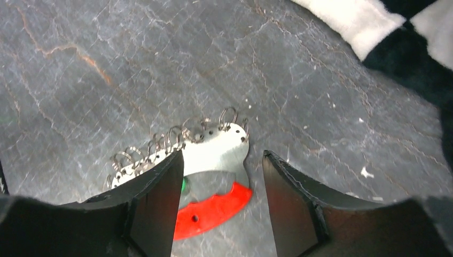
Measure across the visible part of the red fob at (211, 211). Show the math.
Actual span ≈ 2.7 cm
Edges: (205, 199), (218, 225)
Span in the image = sqrt((218 - 205)^2 + (225 - 199)^2) = 29 px
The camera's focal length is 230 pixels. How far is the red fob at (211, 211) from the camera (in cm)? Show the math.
Distance from the camera = focal length * actual span / span in the image = 230 * 2.7 / 29 = 21.4 cm
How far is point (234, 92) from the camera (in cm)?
23.2
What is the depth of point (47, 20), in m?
0.294
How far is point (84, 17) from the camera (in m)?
0.283
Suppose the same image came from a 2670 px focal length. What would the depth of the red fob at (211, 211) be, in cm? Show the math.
Distance from the camera = focal length * actual span / span in the image = 2670 * 2.7 / 29 = 248.6 cm
